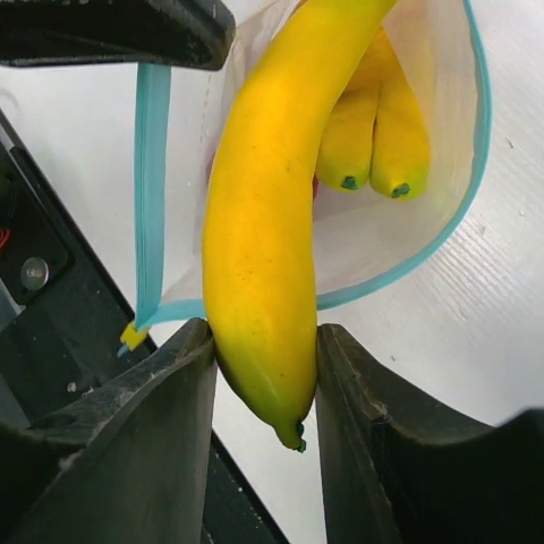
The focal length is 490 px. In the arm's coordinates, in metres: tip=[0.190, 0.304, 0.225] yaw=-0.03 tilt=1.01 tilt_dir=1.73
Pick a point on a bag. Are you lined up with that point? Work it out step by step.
Bag: at (365, 243)
Going straight down, the gripper lands at: (265, 329)
Gap right in the picture ~ 0.007 m
Gap up in the picture ~ 0.061 m
Picture right, in the arm's axes = (cos(yaw), sin(yaw)) = (cos(-0.03), sin(-0.03)) = (1.000, -0.030)
Picture up, in the arm's axes = (-sin(yaw), cos(yaw)) = (0.030, 1.000)
Move = gap right * picture right + gap up * picture up = 0.007 * (1.000, -0.030) + 0.061 * (0.030, 1.000) = (0.009, 0.061) m
Target = tip + move = (0.190, 0.304) + (0.009, 0.061) = (0.199, 0.365) m
Length of the move = sqrt(0.009**2 + 0.061**2) = 0.062 m
Lined up (within 0.02 m)? 0.062 >= 0.02, so no
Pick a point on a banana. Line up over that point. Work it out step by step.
Banana: at (262, 227)
Going straight down, the gripper lands at: (265, 329)
Gap right in the picture ~ 0.002 m
Gap up in the picture ~ 0.029 m
Picture right, in the arm's axes = (cos(yaw), sin(yaw)) = (cos(-0.03), sin(-0.03)) = (1.000, -0.030)
Picture up, in the arm's axes = (-sin(yaw), cos(yaw)) = (0.030, 1.000)
Move = gap right * picture right + gap up * picture up = 0.002 * (1.000, -0.030) + 0.029 * (0.030, 1.000) = (0.003, 0.029) m
Target = tip + move = (0.190, 0.304) + (0.003, 0.029) = (0.193, 0.333) m
Length of the move = sqrt(0.003**2 + 0.029**2) = 0.029 m
Lined up before moving (within 0.02 m)? 0.029 >= 0.02, so no
